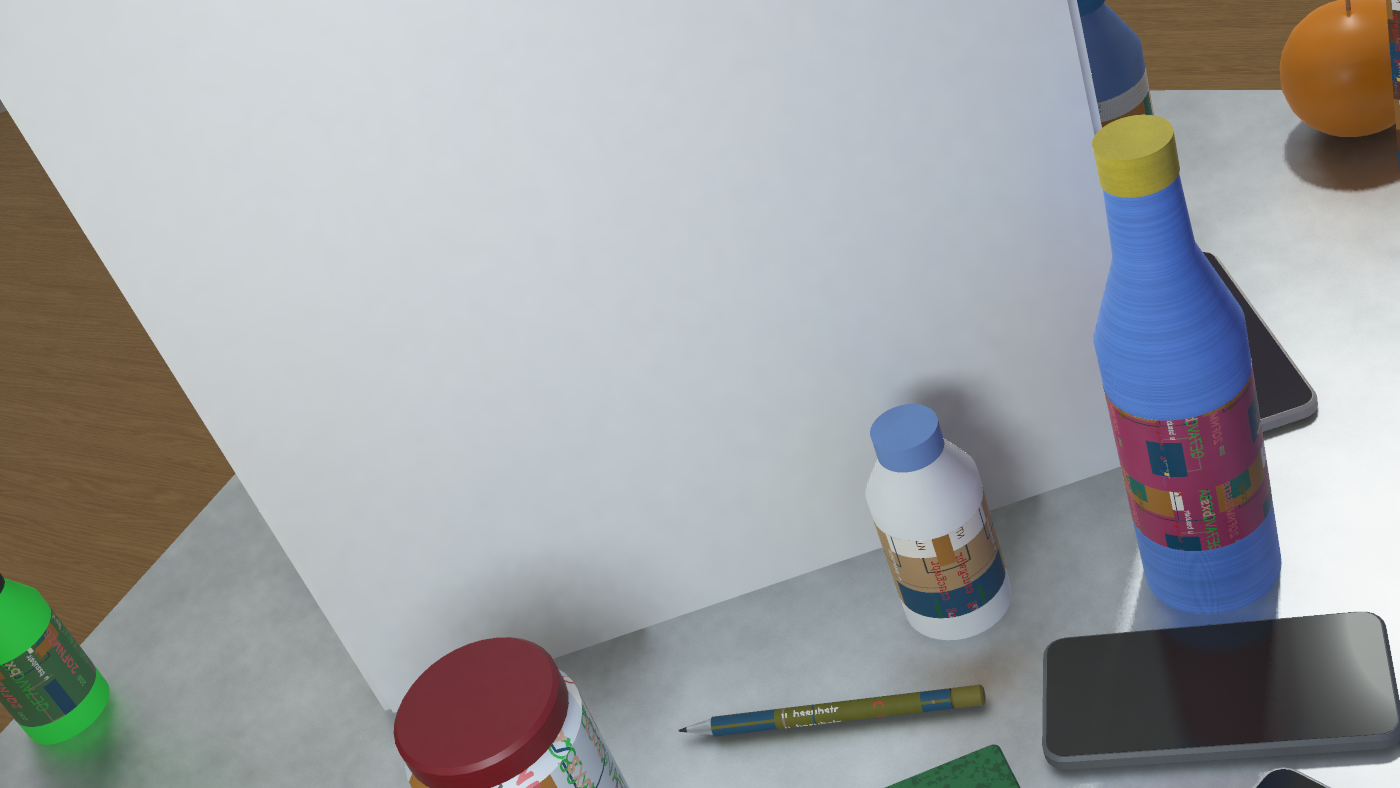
> Estimate the bottle at 1179,387's real width, not how big it looks in the image. Give it in m.
0.058 meters
> The phone at 1220,692 is how far from the pen at 841,711, in m?
0.163 meters
